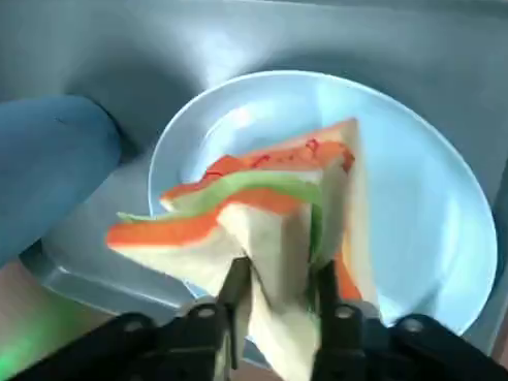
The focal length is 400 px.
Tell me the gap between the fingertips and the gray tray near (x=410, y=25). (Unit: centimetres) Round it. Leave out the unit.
12
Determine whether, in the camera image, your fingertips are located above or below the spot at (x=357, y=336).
above
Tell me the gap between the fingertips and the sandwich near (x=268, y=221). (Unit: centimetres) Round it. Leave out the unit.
4
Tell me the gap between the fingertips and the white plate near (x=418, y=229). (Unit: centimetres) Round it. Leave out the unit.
8
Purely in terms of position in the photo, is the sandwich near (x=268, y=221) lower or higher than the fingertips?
higher
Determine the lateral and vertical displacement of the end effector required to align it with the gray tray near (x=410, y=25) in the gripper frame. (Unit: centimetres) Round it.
5 to the right; 10 up
